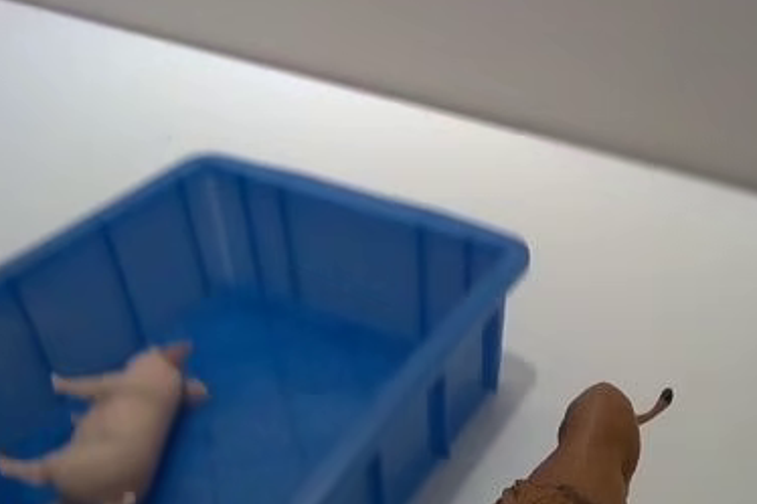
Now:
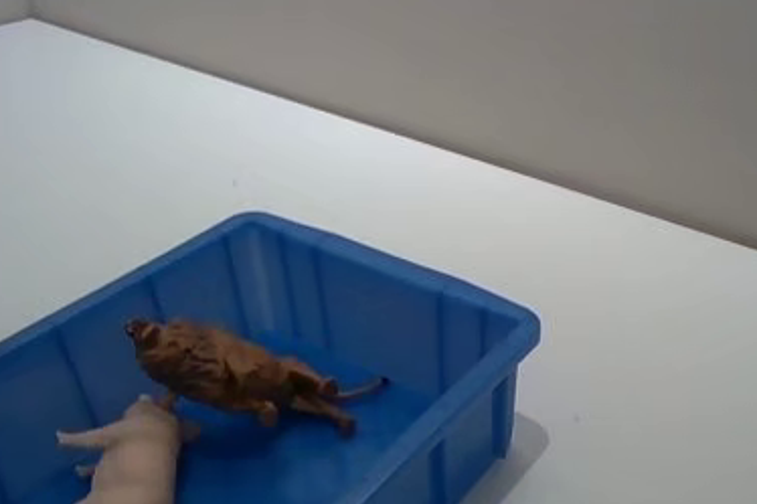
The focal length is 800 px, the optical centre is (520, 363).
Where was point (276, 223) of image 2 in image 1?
[234, 166]
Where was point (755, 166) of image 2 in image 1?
[714, 96]
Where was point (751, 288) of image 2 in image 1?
[718, 217]
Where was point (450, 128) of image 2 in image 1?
[396, 74]
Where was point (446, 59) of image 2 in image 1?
[389, 1]
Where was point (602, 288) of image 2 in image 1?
[571, 224]
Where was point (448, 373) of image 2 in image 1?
[430, 311]
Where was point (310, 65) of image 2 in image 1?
[242, 15]
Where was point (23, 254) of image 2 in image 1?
out of view
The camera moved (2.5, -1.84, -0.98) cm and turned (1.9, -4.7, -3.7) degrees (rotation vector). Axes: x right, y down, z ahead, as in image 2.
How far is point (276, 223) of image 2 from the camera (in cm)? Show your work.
In image 1: (234, 166)
Lens distortion: small
With the camera's turn undone = (234, 166) rotated by (-1.9, 4.7, 3.7) degrees = (320, 183)
Shift in x = 320 - 276 = 44 px
Pixels from centre = 320 - 520 = -200 px
Depth = (focal length × move right - pixels from centre × move ahead) / shift = (800 × 2.5 - (-200) × (-0.98)) / 44 = (2000 - 196) / 44 = 1804 / 44 = 41.0 cm
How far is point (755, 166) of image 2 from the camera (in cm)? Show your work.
In image 1: (714, 96)
Lens distortion: small
With the camera's turn undone = (714, 96) rotated by (-1.9, 4.7, 3.7) degrees = (799, 134)
Shift in x = 799 - 755 = 44 px
Pixels from centre = 799 - 520 = 279 px
Depth = (focal length × move right - pixels from centre × move ahead) / shift = (800 × 2.5 - 279 × (-0.98)) / 44 = (2000 - (-273.42)) / 44 = 2273.42 / 44 = 51.7 cm
